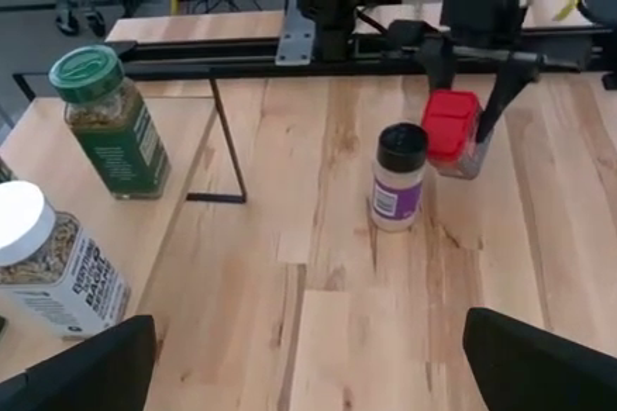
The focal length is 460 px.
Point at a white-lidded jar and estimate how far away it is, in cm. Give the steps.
Pixel: (50, 268)
Edges: (16, 297), (78, 221)
Size in pixels = √((78 - 16)² + (297 - 221)²) = 98 px
Real size ≈ 5.2 cm
Distance = focal length · real size / size in pixels = 460 · 5.2 / 98 = 24.4 cm
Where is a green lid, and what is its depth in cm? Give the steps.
Pixel: (88, 72)
Edges: (57, 89), (117, 59)
Size in pixels = √((117 - 57)² + (89 - 59)²) = 67 px
Real size ≈ 4.2 cm
Distance = focal length · real size / size in pixels = 460 · 4.2 / 67 = 28.8 cm
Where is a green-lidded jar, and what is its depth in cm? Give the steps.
Pixel: (106, 113)
Edges: (72, 52), (155, 198)
Size in pixels = √((155 - 72)² + (198 - 52)²) = 168 px
Real size ≈ 11.3 cm
Distance = focal length · real size / size in pixels = 460 · 11.3 / 168 = 30.9 cm
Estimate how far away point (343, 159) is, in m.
0.56
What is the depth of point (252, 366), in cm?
42.7
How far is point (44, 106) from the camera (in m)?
0.45
